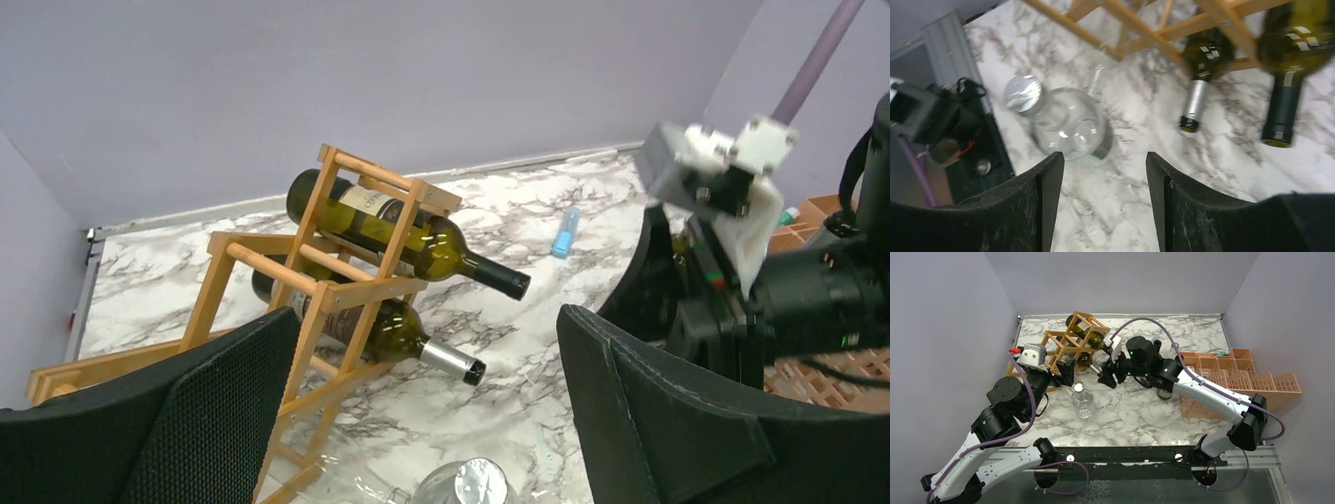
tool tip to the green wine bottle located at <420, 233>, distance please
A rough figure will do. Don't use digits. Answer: Three hundred fifty-one millimetres
